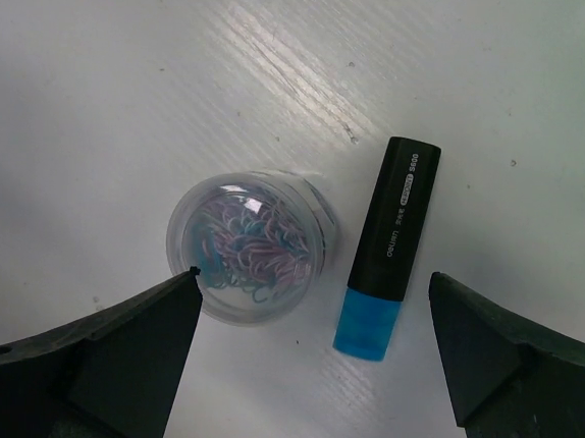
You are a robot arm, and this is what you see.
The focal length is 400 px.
If the hand keeps moving straight where it points, how far until the fingertips are level with the blue cap at (368, 318)? 0.008 m
what sideways move puts the gripper in line with the blue cap at (368, 318)? right by 0.024 m
